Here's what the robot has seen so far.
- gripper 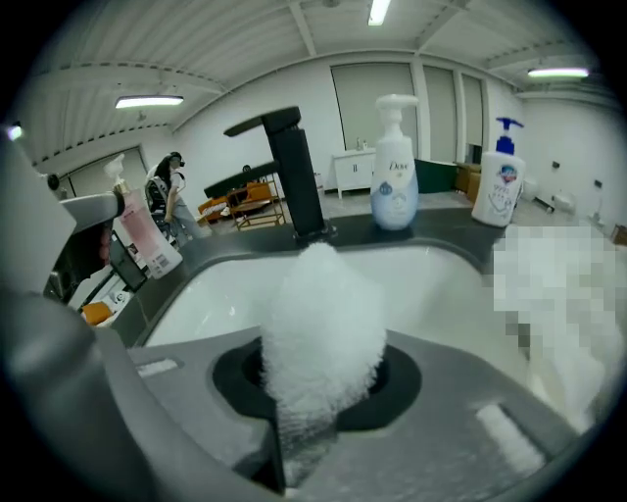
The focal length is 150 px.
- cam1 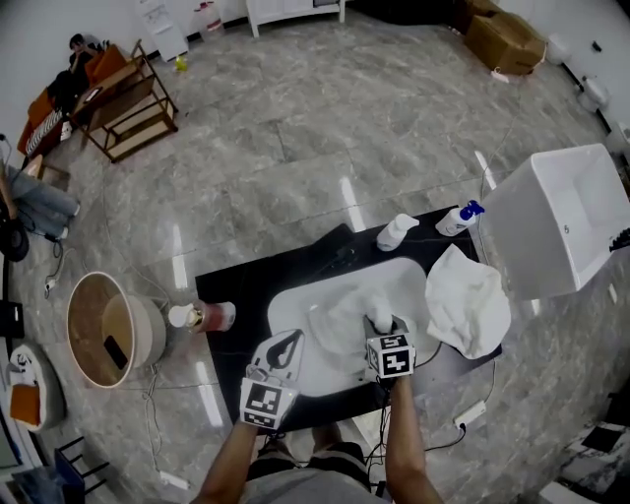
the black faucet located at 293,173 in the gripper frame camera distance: 18.4 centimeters
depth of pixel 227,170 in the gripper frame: 304.4 centimeters
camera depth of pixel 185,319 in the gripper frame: 17.5 centimeters
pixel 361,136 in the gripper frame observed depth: 250.0 centimeters
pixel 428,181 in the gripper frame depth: 218.7 centimeters
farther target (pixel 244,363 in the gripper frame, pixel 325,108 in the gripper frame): pixel 325,108 in the gripper frame
